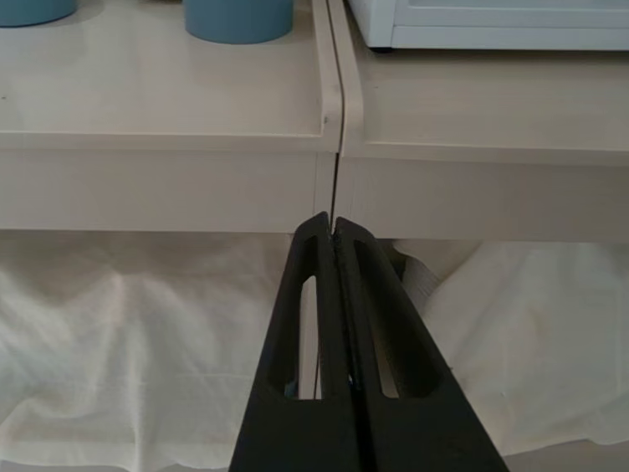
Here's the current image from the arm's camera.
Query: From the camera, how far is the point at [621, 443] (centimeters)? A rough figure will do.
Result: 80 cm
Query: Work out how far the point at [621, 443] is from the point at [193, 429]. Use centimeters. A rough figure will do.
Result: 61 cm
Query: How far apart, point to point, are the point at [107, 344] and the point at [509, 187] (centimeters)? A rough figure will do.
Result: 52 cm
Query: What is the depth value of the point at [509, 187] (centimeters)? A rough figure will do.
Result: 46 cm
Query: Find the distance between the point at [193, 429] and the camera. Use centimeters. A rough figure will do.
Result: 75 cm
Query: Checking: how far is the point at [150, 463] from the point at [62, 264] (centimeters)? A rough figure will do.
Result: 30 cm
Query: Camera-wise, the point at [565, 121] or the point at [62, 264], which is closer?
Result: the point at [565, 121]
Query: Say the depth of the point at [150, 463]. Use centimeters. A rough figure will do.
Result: 73 cm
